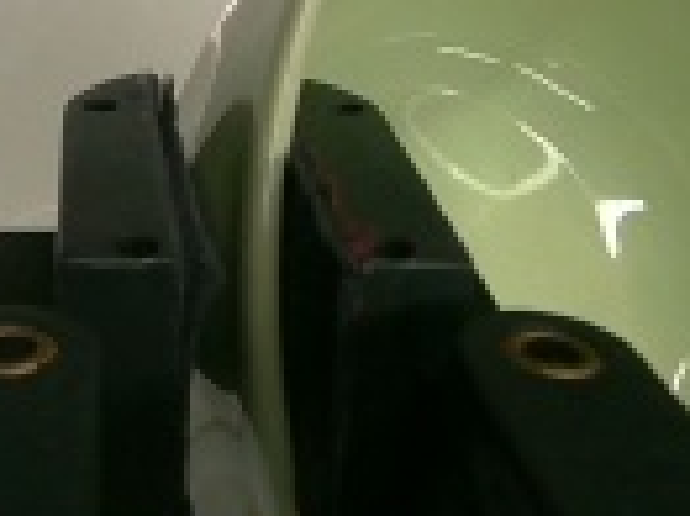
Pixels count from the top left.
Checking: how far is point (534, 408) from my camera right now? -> 2.8in.
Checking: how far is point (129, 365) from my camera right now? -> 3.1in.
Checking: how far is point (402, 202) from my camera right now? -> 3.4in.
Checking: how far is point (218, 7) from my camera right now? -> 9.2in.
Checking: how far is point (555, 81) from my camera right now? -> 7.1in.
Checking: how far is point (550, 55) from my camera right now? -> 7.0in.
